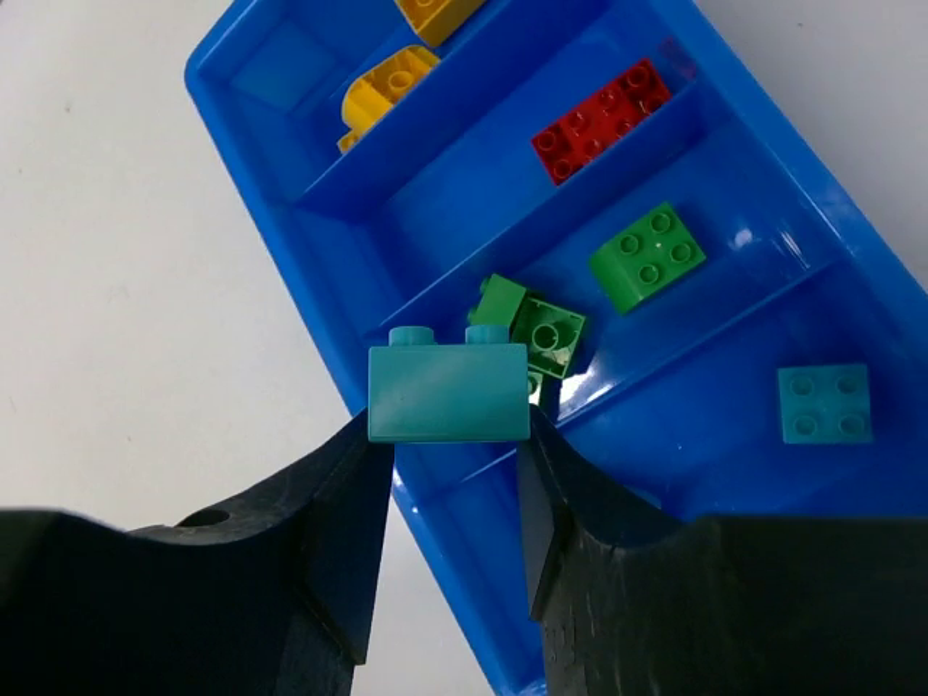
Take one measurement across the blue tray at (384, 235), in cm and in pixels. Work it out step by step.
Actual size ≈ 24.0 cm
Edges: (274, 259), (895, 259)
Apparent size = 895 − 274 = 621 px
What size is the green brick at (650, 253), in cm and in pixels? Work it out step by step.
Actual size ≈ 4.5 cm
Edges: (603, 287), (686, 229)
Apparent size = √((686 − 603)² + (287 − 229)²) = 101 px
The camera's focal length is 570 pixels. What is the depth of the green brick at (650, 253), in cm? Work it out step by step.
Depth = focal length × actual size ÷ apparent size = 570 × 4.5 ÷ 101 = 25.4 cm
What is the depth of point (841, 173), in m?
0.244
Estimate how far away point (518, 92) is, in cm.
29.9
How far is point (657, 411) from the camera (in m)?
0.272
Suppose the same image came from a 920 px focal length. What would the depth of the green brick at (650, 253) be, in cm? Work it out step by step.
Depth = focal length × actual size ÷ apparent size = 920 × 4.5 ÷ 101 = 41.0 cm
